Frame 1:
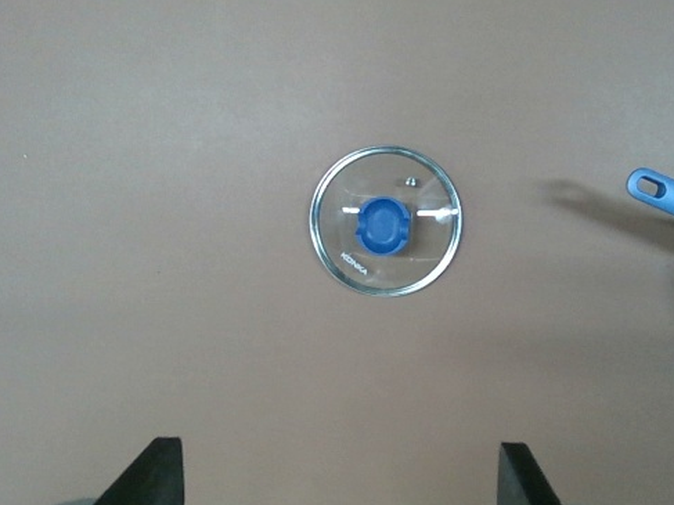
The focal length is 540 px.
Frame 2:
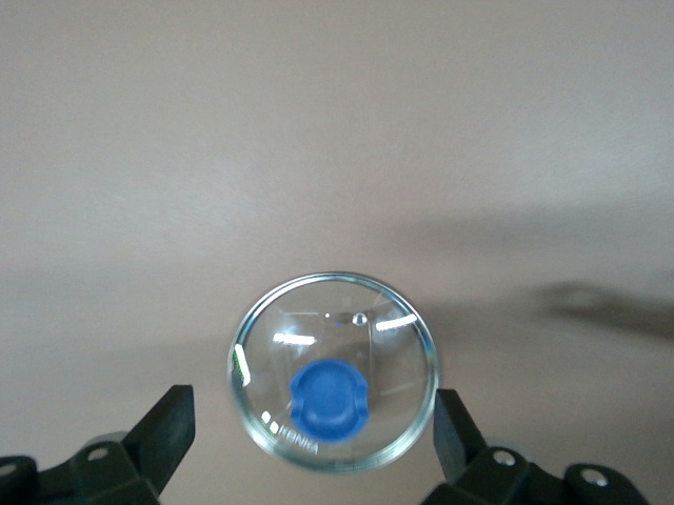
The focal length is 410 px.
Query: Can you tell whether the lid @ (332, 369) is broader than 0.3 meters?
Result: no
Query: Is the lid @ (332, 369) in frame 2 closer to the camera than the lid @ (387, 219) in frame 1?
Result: yes
